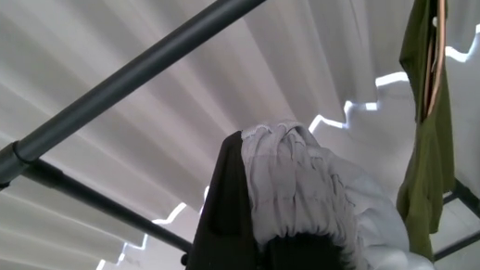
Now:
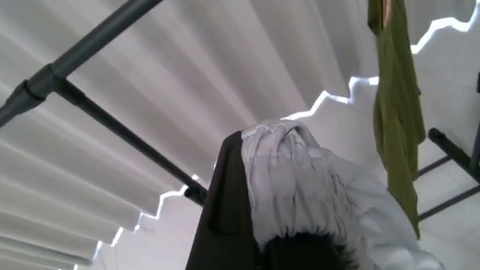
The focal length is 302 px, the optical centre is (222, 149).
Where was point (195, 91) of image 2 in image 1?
[186, 120]
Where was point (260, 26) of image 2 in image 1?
[258, 54]
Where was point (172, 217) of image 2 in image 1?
[159, 248]
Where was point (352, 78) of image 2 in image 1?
[347, 102]
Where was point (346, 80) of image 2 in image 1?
[342, 105]
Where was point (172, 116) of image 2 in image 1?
[161, 145]
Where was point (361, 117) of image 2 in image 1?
[357, 145]
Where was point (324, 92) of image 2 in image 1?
[319, 116]
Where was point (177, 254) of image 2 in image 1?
out of view
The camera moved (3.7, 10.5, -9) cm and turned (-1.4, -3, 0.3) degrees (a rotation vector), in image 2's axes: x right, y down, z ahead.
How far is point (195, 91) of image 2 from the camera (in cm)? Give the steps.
Same point in image 1: (186, 120)
Lens distortion: small
Without the rotation = (186, 120) rotated by (1.4, 3, -0.3) degrees = (202, 113)
Shift in y = 113 − 91 = 22 px
Pixels from centre = 113 − 149 = -36 px
Depth = (focal length × move down − pixels from centre × move ahead) ÷ shift = (302 × 10.5 − (-36) × (-9)) ÷ 22 = (3171 − 324) ÷ 22 = 2847 ÷ 22 = 129.4 cm
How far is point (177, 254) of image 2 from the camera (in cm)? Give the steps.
Same point in image 1: out of view, so can't triangulate
Depth ≈ 154.9 cm
